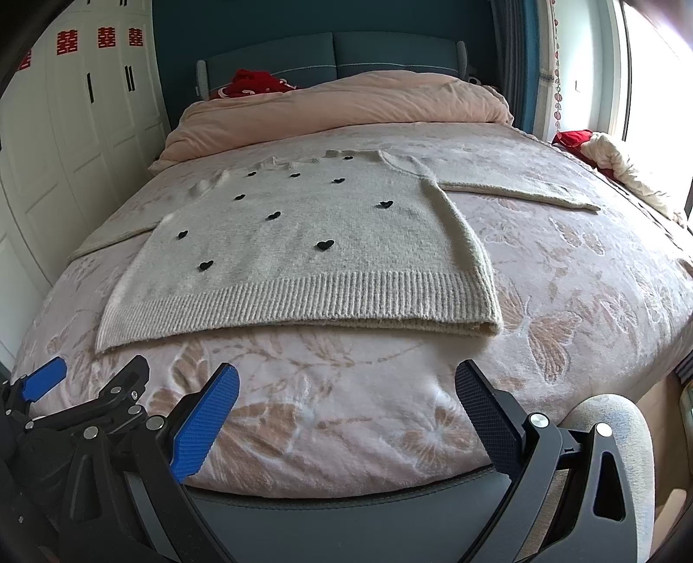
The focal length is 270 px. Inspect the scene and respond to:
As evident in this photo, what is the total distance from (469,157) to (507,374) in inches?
25.51

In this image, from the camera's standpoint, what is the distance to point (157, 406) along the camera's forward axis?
186 mm

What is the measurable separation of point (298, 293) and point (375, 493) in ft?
0.635

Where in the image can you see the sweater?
(312, 255)

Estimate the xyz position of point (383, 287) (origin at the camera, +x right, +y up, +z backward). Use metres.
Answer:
(0.034, 0.005, -0.259)

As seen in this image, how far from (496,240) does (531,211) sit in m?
0.164

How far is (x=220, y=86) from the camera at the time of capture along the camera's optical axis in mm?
1312

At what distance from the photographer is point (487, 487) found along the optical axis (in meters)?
0.146

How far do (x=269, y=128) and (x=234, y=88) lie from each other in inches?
22.76

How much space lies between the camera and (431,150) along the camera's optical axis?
65.8 cm

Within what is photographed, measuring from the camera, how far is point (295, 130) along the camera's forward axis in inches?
35.48

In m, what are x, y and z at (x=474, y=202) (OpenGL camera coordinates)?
(0.218, 0.154, -0.409)

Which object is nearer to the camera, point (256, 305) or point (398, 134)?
point (256, 305)

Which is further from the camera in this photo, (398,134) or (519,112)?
(519,112)

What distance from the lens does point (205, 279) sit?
0.294 metres

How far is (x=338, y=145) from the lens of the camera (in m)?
0.720

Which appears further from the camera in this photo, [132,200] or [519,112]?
[519,112]

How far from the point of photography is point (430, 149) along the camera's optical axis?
2.207ft
